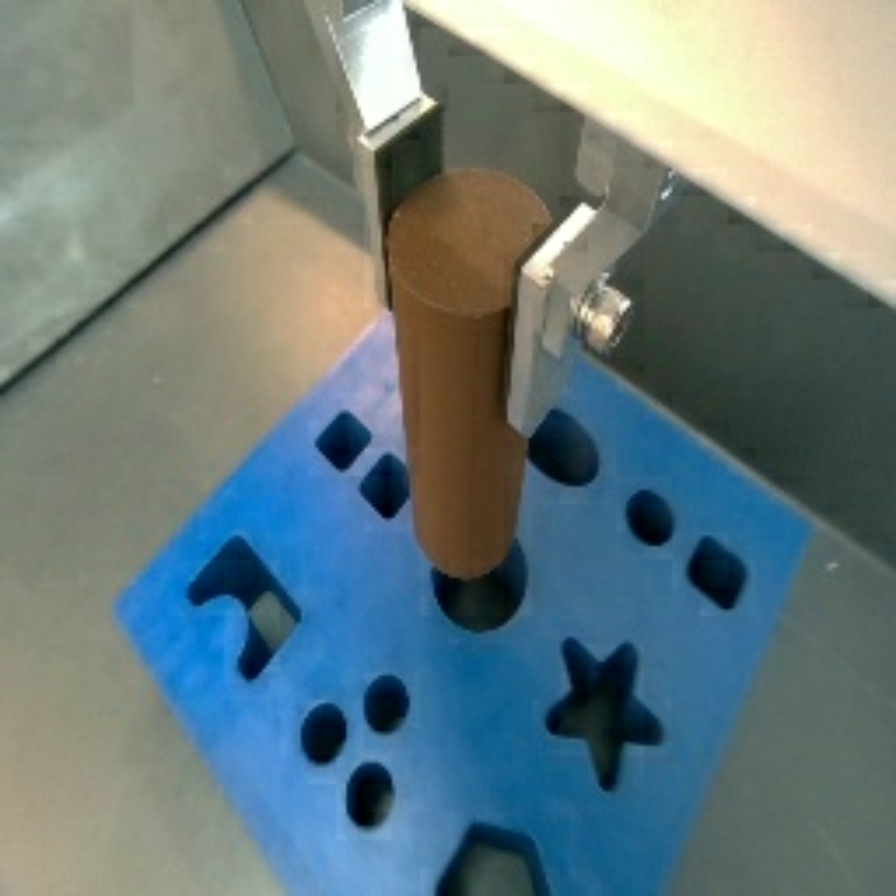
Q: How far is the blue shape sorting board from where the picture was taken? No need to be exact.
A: 22 cm
